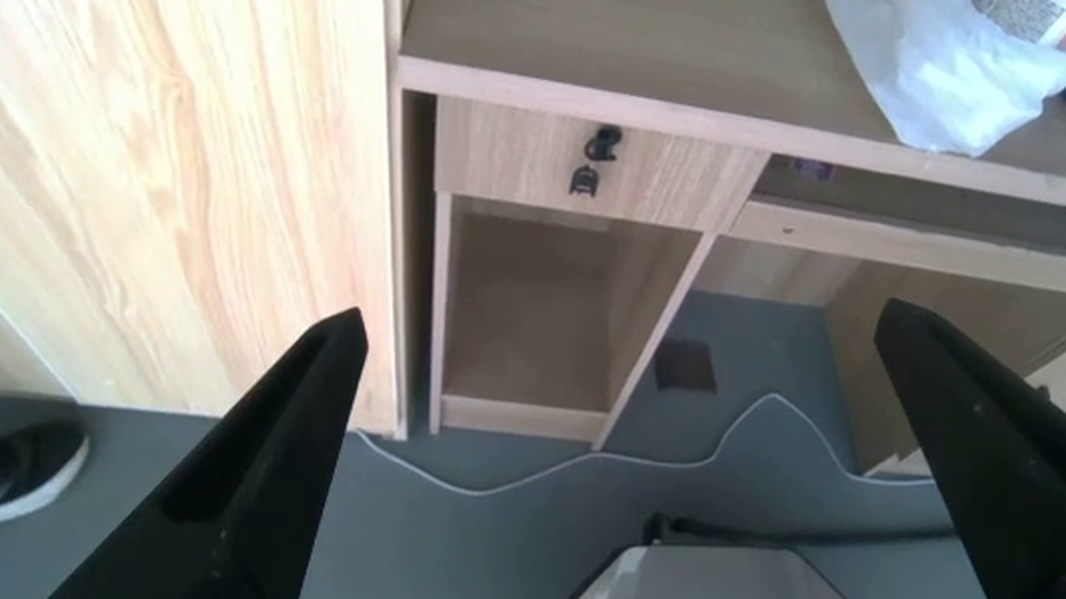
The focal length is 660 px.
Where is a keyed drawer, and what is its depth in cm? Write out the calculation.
Pixel: (674, 181)
Opposite edges: (438, 143), (749, 193)
Size in the image = √((749 - 438)² + (193 - 143)²) = 315 px
True size ≈ 29.3 cm
Depth = focal length × true size / size in the image = 660 × 29.3 / 315 = 61.4 cm
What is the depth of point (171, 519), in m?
0.083
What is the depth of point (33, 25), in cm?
48.0
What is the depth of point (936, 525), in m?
1.176
